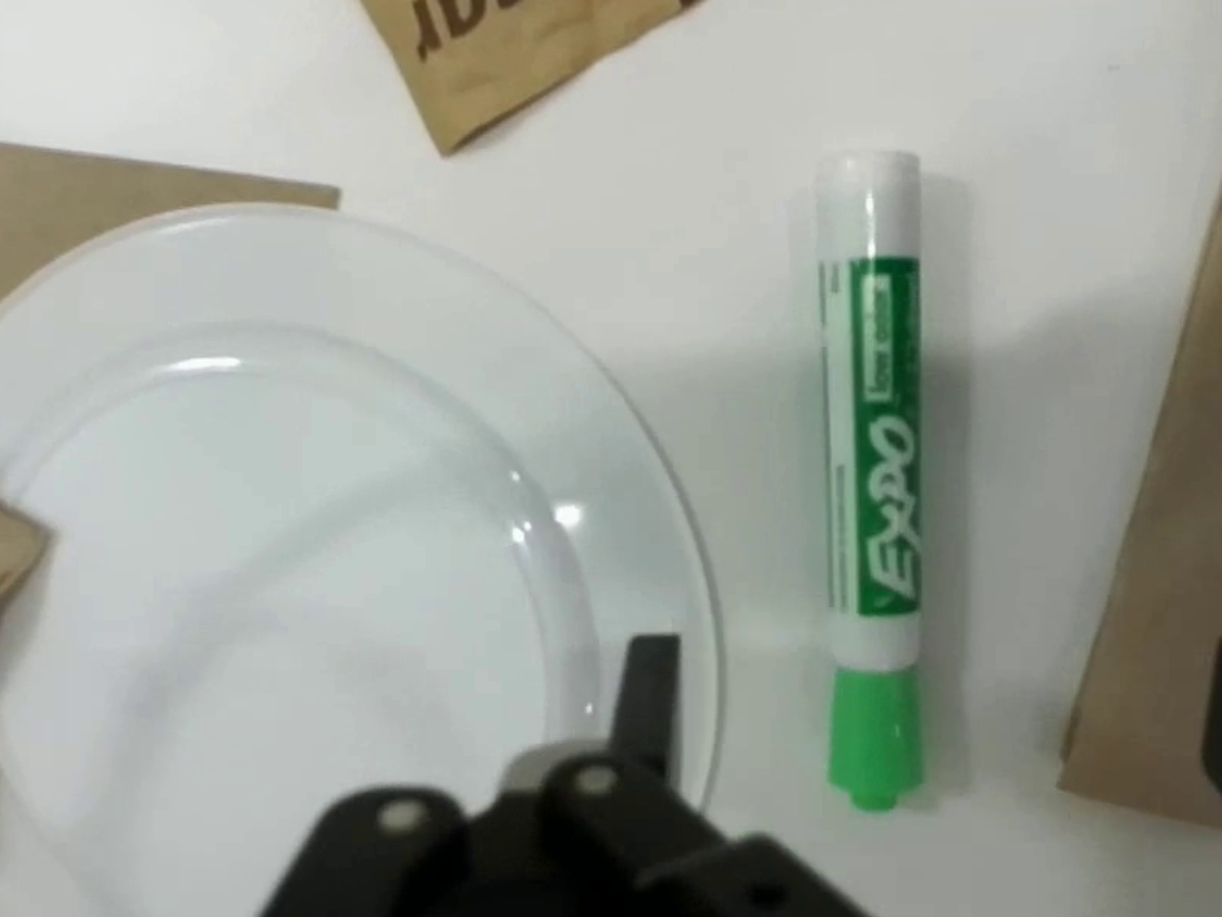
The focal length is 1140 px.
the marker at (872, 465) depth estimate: 20.2 cm
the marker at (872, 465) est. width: 1.7 cm
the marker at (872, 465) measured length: 12.0 cm
